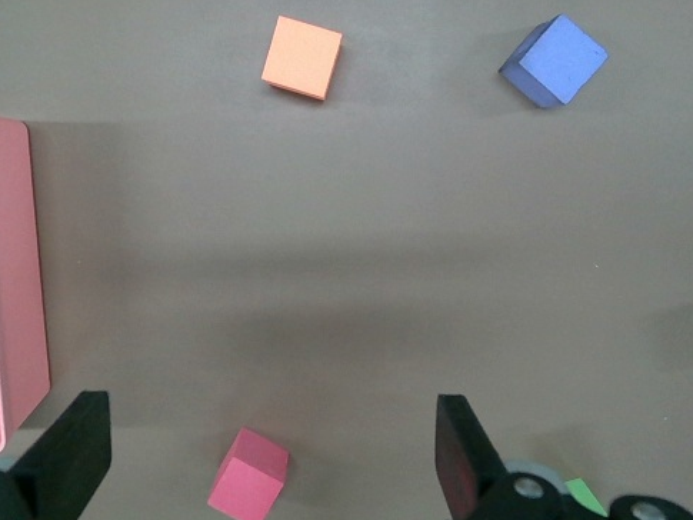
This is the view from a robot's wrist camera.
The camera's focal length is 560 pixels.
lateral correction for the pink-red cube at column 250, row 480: left
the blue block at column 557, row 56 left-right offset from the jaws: right 9.2 inches
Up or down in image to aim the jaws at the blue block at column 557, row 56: up
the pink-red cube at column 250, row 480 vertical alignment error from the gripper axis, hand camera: down 10.0 inches
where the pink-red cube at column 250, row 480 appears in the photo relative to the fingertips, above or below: below
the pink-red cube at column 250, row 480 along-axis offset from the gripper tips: 14.3 inches
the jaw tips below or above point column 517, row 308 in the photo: below
